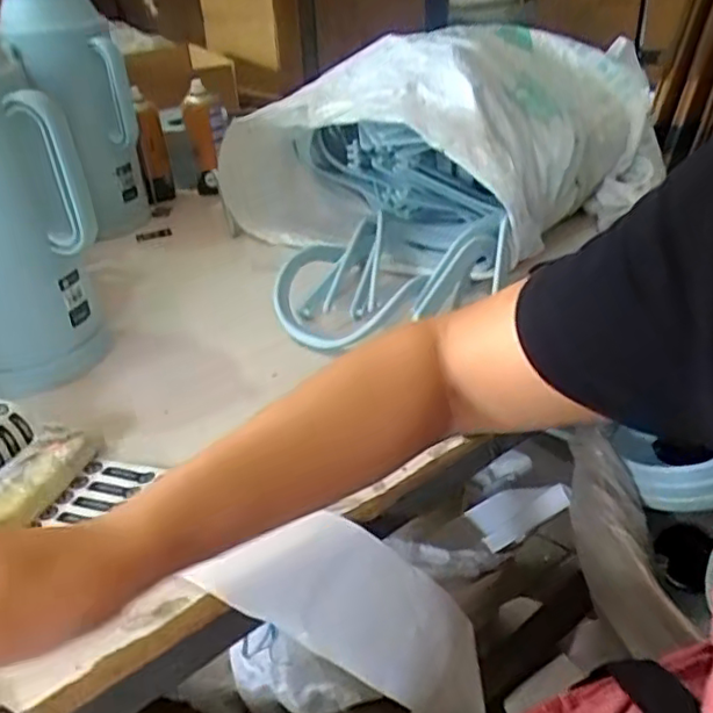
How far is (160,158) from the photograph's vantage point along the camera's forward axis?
1.091 m

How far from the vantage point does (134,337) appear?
31.15 inches

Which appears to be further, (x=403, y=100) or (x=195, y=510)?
(x=403, y=100)

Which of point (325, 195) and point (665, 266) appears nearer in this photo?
point (665, 266)

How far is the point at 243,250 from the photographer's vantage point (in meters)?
1.016

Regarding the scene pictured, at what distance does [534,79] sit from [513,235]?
250mm

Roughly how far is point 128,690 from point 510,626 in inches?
29.57

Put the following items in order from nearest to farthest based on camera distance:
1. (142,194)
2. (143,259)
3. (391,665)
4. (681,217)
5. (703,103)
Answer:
1. (681,217)
2. (391,665)
3. (143,259)
4. (142,194)
5. (703,103)

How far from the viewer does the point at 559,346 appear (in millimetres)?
327

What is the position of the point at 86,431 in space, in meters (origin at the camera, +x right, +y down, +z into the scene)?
(-0.245, 0.068, 0.623)

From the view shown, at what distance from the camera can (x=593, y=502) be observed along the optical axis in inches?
27.71

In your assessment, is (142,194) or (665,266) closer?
(665,266)

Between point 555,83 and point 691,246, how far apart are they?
27.94 inches

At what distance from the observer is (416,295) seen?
724mm

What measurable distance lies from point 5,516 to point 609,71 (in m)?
0.881

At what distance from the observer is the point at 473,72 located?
2.610 feet

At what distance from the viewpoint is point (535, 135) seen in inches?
31.72

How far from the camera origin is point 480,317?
15.54 inches

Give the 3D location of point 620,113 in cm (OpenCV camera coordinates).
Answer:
(34.7, -32.0, 90.1)

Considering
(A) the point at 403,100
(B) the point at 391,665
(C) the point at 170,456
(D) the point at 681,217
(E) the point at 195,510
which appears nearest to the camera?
(D) the point at 681,217

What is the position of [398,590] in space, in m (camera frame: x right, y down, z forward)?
(0.034, 0.190, 0.556)

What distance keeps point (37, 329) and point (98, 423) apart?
0.644 feet

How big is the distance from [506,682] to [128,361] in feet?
1.983
